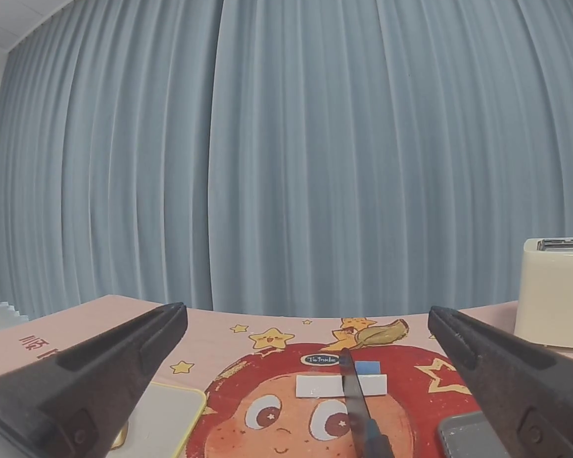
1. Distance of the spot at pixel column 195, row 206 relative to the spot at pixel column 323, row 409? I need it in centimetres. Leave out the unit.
100.1
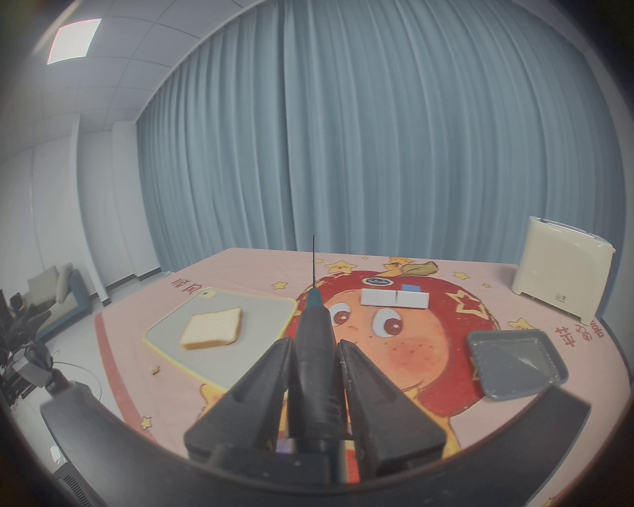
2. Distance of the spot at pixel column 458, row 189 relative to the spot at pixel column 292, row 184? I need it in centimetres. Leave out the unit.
94.5
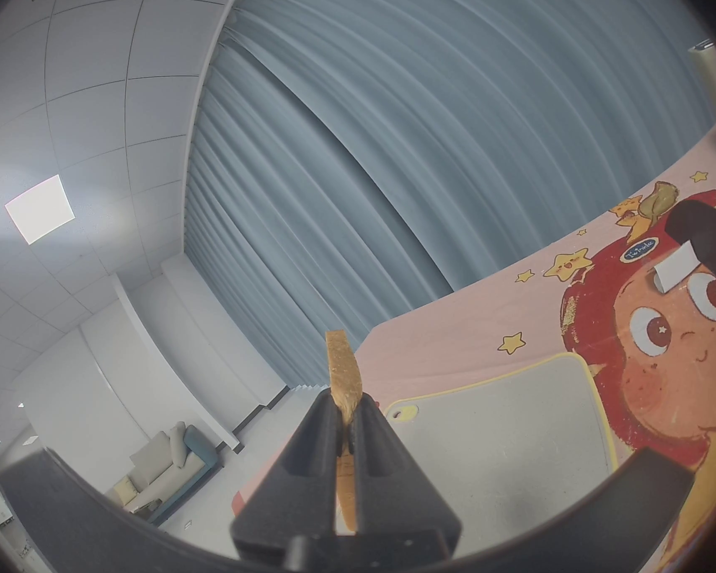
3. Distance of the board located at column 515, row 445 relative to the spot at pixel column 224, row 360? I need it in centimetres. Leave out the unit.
361.9
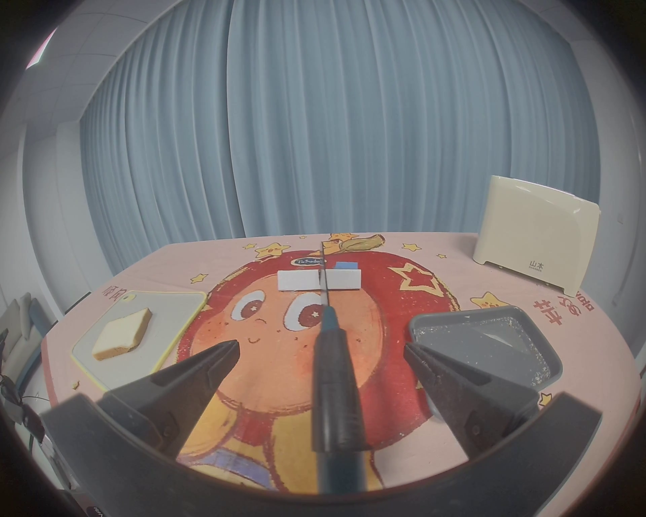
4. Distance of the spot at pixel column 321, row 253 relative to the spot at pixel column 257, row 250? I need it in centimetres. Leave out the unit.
15.7
